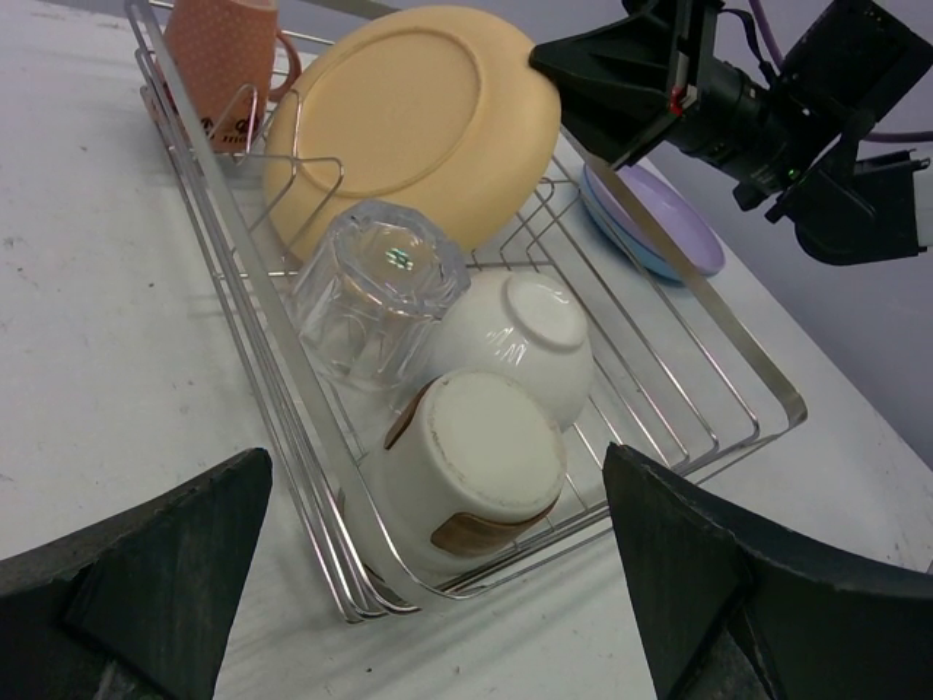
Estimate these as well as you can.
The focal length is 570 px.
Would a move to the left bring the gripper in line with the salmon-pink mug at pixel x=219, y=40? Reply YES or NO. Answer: YES.
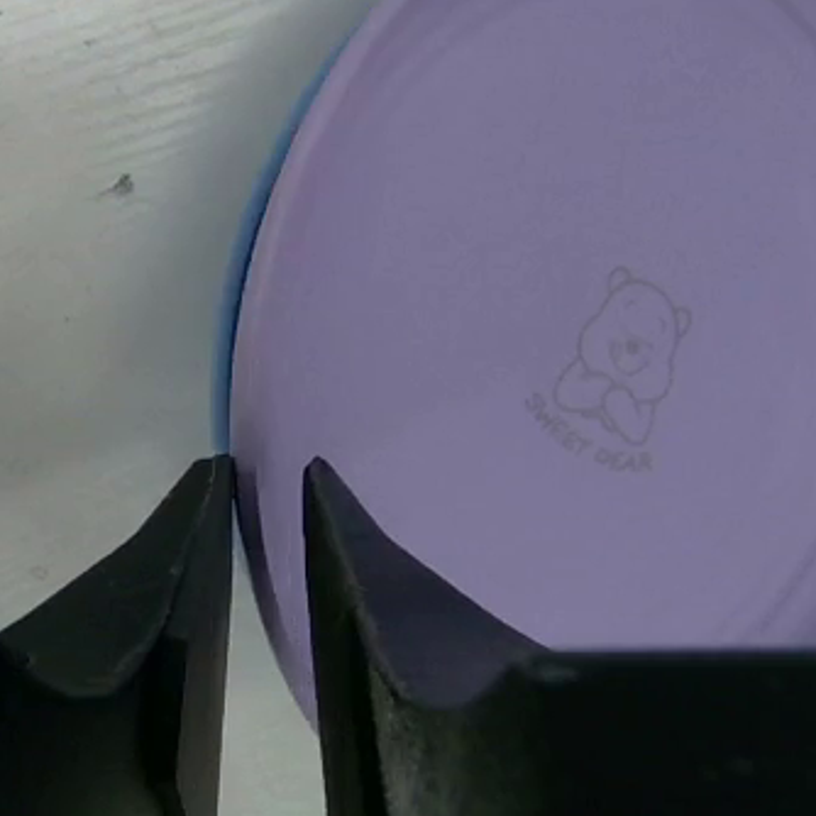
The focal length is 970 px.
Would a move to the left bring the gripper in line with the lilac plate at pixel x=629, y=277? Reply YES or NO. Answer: NO.
